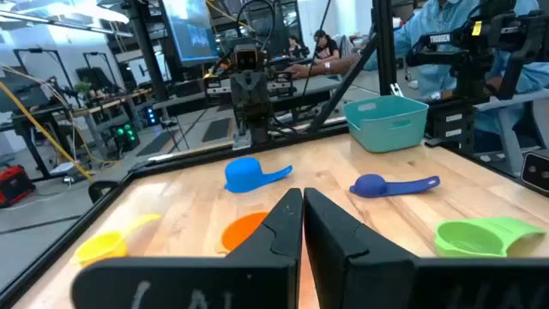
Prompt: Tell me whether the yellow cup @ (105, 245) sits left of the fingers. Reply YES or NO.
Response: YES

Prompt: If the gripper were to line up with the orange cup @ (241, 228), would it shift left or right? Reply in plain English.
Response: Relative to the end effector, the orange cup @ (241, 228) falls on the left.

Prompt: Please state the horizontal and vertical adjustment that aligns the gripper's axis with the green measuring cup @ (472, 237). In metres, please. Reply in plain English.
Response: The sideways and vertical offset from the gripper's axis to the green measuring cup @ (472, 237) is 0.197 m right and 0.125 m down.

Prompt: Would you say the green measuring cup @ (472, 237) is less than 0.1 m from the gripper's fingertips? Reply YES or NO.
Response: NO

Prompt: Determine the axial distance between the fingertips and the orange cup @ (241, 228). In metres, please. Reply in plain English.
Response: The forward offset of the orange cup @ (241, 228) from the gripper's fingertips along the approach axis is 0.207 m.

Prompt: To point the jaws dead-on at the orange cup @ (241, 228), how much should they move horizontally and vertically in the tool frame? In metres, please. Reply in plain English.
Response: In the end effector's frame, pointing the fingers straight at the orange cup @ (241, 228) calls for a shift of 0.056 m left and 0.153 m down.

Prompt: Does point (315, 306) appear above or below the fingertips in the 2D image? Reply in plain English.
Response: In the 2D image, point (315, 306) is below the fingertips.

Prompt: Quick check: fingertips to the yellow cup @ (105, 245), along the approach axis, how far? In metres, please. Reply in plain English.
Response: In the gripper's forward direction, the gap from the tips to the yellow cup @ (105, 245) measures 0.252 m.

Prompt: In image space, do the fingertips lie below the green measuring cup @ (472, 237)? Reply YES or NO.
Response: NO.

